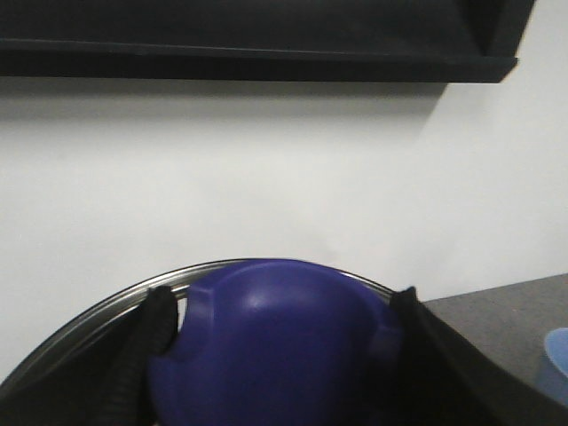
distance the spot at (301,338) and the spot at (189,106)
In mm, please. Digits only.
297
Where along the depth axis is the spot at (189,106), counting from the camera, in mm? Digits only.
372
whether the spot at (301,338) is farther from the viewer than the spot at (446,112)
Answer yes or no.
No
ok so the spot at (303,381) and the spot at (264,254), which one is further away from the camera in this shot
spot at (264,254)
